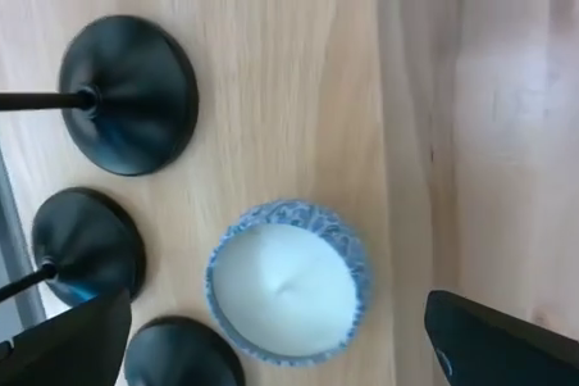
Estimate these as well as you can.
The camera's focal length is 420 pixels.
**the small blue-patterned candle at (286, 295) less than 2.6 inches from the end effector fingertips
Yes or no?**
yes

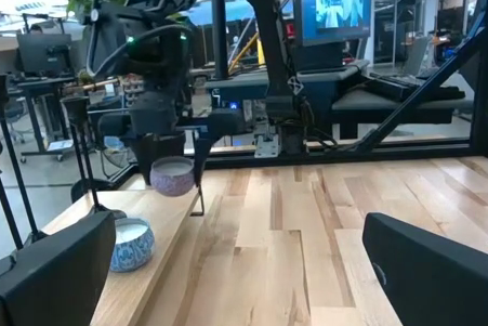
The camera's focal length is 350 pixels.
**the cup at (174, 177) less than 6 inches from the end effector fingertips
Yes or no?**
no

